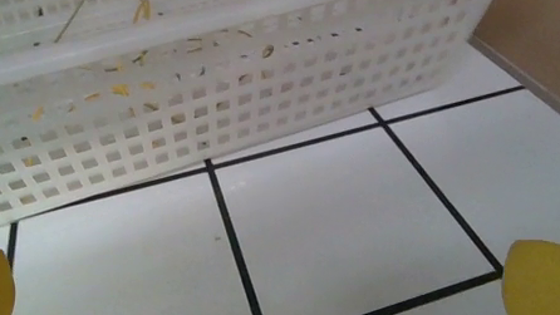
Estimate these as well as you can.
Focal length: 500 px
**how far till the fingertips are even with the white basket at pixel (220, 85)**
12.1 cm

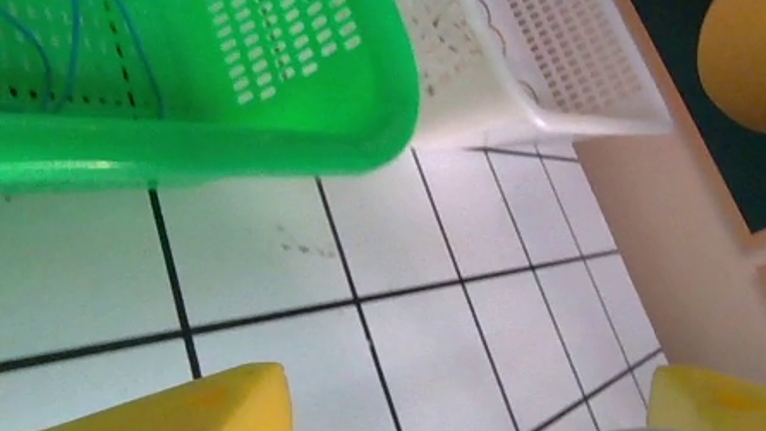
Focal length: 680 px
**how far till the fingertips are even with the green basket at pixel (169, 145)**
8.5 cm

